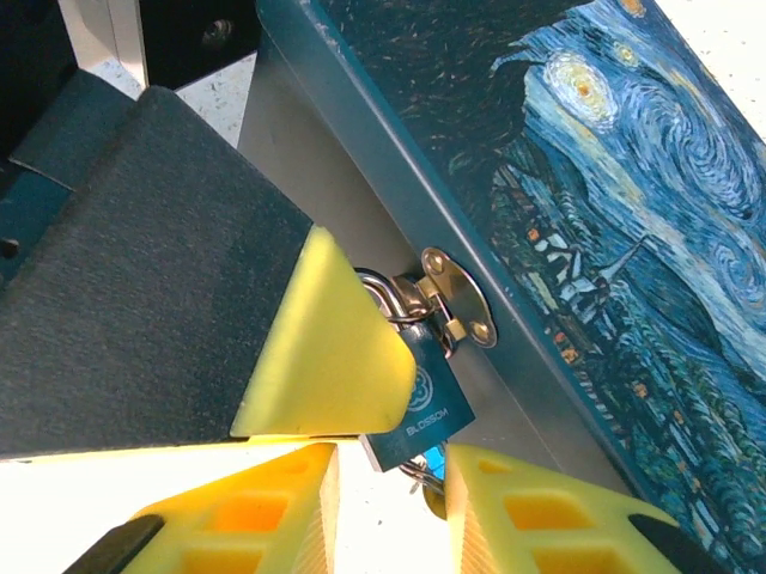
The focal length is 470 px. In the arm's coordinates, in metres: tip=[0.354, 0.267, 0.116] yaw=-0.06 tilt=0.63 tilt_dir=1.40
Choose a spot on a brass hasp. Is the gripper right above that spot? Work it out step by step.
Brass hasp: pixel (456, 294)
Where the gripper would land: (391, 465)
Gap right in the image ≈ 0.014 m
Gap up in the image ≈ 0.034 m
Image right, in the arm's axes = (cos(yaw), sin(yaw)) = (cos(-0.06), sin(-0.06)) = (0.998, -0.060)
Image up, in the arm's axes = (-sin(yaw), cos(yaw)) = (0.060, 0.998)
Move = gap right * image right + gap up * image up = 0.014 * (0.998, -0.060) + 0.034 * (0.060, 0.998) = (0.016, 0.033) m
Goal = tip + move = (0.354, 0.267) + (0.016, 0.033) = (0.370, 0.300) m
Length of the move = sqrt(0.016^2 + 0.033^2) = 0.037 m
Lined up (within 0.02 m)? 0.037 >= 0.02, so no
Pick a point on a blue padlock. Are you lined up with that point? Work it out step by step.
Blue padlock: pixel (429, 401)
Where the gripper would land: (391, 465)
Gap right in the image ≈ 0.008 m
Gap up in the image ≈ 0.013 m
Image right, in the arm's axes = (cos(yaw), sin(yaw)) = (cos(-0.06), sin(-0.06)) = (0.998, -0.060)
Image up, in the arm's axes = (-sin(yaw), cos(yaw)) = (0.060, 0.998)
Move = gap right * image right + gap up * image up = 0.008 * (0.998, -0.060) + 0.013 * (0.060, 0.998) = (0.009, 0.012) m
Goal = tip + move = (0.354, 0.267) + (0.009, 0.012) = (0.363, 0.279) m
Length of the move = sqrt(0.009^2 + 0.012^2) = 0.015 m
Lined up (within 0.02 m)? 0.015 < 0.02, so yes
